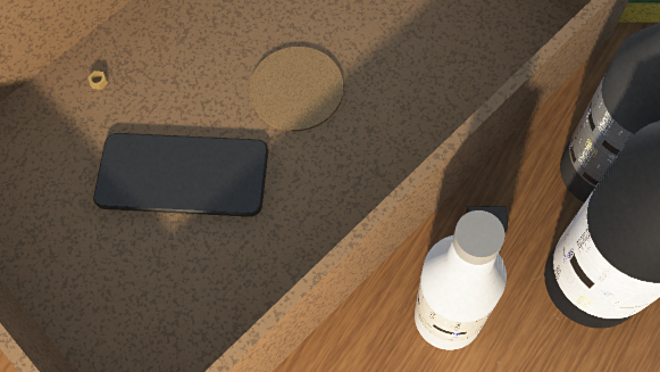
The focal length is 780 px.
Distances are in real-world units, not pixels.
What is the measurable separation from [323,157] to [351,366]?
0.198 meters

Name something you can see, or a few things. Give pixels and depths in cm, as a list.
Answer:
- phone (182, 174): 74.2 cm
- bottle (461, 282): 52.3 cm

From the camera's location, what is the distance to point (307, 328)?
665 millimetres

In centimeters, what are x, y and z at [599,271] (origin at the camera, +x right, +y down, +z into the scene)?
(19.5, 6.2, 56.3)

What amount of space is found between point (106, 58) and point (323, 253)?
30.8cm

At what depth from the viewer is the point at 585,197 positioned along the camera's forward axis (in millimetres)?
710

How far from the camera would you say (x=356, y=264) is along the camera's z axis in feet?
2.090

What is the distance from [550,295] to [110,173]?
42.1 centimetres

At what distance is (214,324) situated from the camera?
696mm

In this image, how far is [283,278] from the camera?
2.322ft

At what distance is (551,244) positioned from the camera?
708mm

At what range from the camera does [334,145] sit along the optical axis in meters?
0.753

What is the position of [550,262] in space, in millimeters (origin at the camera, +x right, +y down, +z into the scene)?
(191, 66, 676)

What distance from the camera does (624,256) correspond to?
516 mm
